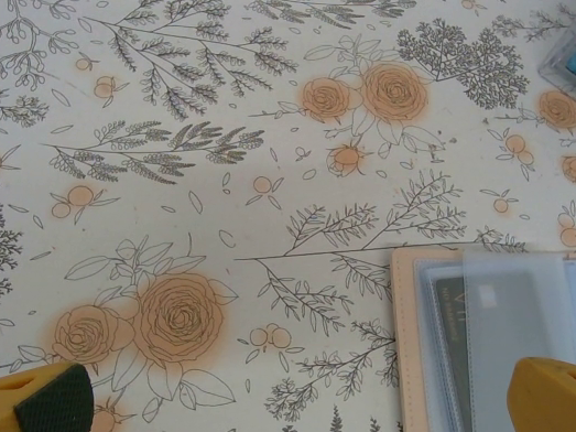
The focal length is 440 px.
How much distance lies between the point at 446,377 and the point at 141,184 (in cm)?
17.4

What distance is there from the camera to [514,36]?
0.920 feet

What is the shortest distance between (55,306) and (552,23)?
343mm

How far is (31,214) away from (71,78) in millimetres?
77

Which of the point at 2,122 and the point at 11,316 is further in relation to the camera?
the point at 2,122

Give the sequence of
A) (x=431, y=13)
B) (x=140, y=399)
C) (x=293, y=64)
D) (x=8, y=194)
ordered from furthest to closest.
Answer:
(x=431, y=13)
(x=293, y=64)
(x=8, y=194)
(x=140, y=399)

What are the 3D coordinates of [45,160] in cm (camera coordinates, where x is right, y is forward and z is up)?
(-12.2, 21.7, 2.8)

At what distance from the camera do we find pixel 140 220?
0.213 meters

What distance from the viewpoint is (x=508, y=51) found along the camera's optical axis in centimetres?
27.6

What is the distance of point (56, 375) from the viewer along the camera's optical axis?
84 mm

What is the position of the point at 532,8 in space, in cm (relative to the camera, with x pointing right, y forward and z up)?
(16.5, 29.0, 14.0)

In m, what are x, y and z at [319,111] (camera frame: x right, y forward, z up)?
(0.018, 0.245, 0.059)

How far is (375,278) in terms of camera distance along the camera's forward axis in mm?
219

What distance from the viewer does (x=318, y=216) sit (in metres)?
0.225

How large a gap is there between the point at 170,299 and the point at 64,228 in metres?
0.062

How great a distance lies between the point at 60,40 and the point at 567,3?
32.7 centimetres

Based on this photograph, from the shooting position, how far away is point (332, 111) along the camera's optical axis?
24.6 cm

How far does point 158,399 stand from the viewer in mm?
190

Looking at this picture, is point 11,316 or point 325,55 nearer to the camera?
point 11,316

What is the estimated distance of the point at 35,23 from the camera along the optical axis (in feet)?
0.789

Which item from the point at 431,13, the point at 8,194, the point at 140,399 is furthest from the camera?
the point at 431,13

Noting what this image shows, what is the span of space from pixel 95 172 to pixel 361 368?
0.534 feet

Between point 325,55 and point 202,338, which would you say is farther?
point 325,55
